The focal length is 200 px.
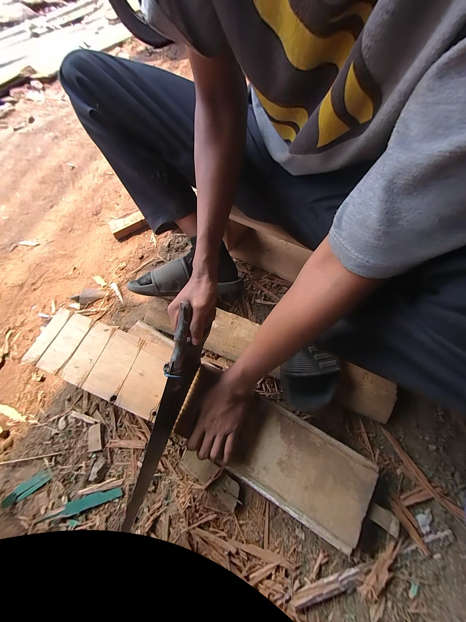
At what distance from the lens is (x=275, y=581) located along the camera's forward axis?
0.330m

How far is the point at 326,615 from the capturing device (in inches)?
12.41

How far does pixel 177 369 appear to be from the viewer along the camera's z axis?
312mm

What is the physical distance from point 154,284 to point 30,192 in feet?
2.472

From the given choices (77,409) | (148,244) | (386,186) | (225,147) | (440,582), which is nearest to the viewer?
(386,186)

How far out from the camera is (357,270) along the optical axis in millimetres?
157

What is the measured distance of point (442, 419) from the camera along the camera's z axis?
16.16 inches

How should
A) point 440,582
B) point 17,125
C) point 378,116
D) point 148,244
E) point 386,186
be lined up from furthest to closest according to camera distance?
point 17,125 → point 148,244 → point 440,582 → point 378,116 → point 386,186

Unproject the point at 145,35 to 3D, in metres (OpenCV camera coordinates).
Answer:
(-0.529, -1.661, 1.237)

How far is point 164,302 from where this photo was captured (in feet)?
1.612

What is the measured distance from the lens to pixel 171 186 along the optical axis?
0.415 m

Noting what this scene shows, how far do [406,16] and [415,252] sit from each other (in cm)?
12.4

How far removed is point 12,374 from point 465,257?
79.7cm

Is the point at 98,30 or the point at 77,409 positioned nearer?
the point at 77,409

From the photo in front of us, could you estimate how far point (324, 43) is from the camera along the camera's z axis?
0.500ft

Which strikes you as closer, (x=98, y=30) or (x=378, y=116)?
(x=378, y=116)

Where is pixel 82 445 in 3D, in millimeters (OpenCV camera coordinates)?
(-314, 281, 427)

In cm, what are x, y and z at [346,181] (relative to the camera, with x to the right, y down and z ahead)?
(11.8, -13.4, 21.2)

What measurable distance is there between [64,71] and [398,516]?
3.041 feet

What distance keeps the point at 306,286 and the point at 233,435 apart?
274 millimetres

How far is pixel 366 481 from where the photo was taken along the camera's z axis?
0.338 metres

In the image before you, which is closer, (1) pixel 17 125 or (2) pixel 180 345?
(2) pixel 180 345

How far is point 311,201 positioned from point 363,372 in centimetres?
34.5
